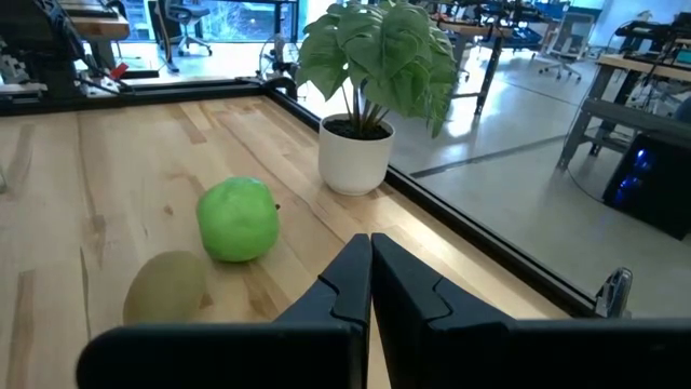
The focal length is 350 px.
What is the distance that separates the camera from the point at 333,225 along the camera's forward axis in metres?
0.40

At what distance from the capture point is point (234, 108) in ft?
2.29

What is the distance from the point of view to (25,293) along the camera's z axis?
11.04 inches

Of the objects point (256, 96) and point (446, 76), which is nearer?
point (446, 76)

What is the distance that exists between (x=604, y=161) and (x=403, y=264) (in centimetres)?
358.6

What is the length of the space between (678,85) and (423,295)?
342.5 cm

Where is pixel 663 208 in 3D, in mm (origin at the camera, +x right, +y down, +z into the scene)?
(1913, 94, 2068)

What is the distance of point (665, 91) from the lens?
2.49 meters

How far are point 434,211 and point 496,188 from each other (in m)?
2.12

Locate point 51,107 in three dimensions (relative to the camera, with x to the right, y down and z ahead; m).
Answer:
(-0.490, -0.142, 0.583)

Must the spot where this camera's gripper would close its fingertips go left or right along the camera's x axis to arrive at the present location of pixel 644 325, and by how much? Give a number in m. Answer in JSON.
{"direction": "right", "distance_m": 0.020}

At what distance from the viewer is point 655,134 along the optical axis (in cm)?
206.8

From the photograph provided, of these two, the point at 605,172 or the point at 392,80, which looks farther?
the point at 605,172

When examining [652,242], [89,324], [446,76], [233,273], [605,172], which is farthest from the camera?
[605,172]

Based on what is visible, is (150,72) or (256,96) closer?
(256,96)

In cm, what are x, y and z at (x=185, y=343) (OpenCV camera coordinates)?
(-1.5, 1.5, 3.4)

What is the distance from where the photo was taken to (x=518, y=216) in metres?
2.07

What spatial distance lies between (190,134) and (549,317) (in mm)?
546

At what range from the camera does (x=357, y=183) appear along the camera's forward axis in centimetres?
43.6

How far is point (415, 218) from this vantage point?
1.404ft

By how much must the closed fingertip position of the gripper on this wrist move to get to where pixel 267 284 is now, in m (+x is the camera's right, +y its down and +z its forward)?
(-0.079, 0.065, 0.207)

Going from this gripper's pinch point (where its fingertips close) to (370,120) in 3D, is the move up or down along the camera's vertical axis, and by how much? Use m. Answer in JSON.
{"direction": "up", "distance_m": 0.106}

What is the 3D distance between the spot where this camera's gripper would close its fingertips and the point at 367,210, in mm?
325

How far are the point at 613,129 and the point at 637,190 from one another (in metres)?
0.77

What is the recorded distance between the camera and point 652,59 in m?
2.18

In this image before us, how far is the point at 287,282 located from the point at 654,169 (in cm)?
261.7

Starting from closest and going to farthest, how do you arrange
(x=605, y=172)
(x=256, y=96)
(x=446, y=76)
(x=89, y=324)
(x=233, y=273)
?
(x=89, y=324) < (x=233, y=273) < (x=446, y=76) < (x=256, y=96) < (x=605, y=172)
